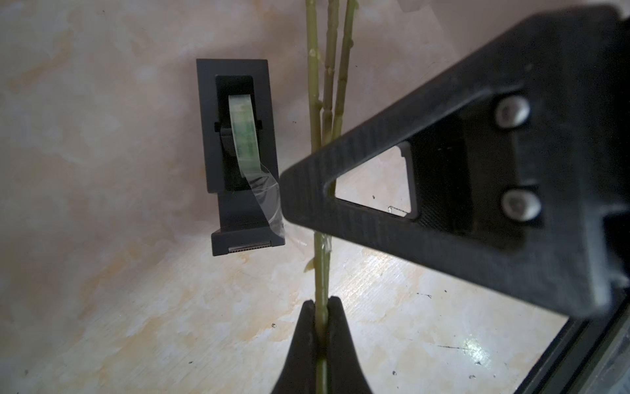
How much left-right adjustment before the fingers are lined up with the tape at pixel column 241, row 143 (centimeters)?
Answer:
4.3 centimeters left
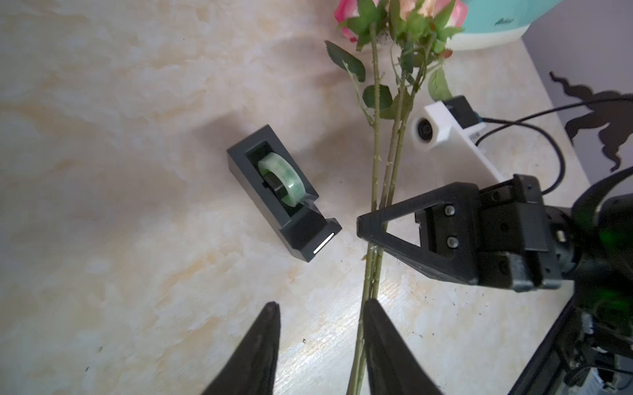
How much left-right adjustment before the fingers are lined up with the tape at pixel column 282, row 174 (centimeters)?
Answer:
3.0 centimeters left
